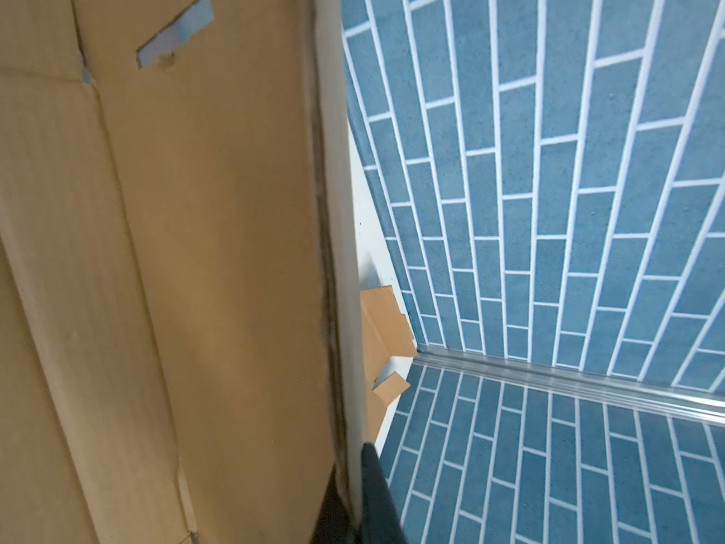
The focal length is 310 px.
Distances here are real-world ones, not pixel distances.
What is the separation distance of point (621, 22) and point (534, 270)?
0.925 feet

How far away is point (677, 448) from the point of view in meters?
0.483

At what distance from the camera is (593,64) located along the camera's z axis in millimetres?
308

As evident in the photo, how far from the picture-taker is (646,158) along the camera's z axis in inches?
13.27

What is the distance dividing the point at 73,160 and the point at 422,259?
1.564 feet

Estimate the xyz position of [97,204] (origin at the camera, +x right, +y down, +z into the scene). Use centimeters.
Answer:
(-14.0, -3.3, 15.8)

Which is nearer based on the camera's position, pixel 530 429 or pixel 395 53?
pixel 395 53

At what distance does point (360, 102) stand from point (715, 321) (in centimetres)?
54.4

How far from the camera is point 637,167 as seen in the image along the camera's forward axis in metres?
0.346

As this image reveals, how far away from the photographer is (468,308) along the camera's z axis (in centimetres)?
58.6

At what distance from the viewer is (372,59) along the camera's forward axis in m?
0.380

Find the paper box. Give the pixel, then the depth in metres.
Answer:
(99,282), 0.160 metres

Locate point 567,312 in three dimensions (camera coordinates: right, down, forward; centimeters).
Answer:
(33.0, 6.1, 50.3)

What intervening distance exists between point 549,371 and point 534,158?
0.409 meters

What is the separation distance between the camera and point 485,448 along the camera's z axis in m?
0.559

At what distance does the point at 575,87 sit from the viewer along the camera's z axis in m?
0.324

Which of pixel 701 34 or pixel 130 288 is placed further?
pixel 701 34
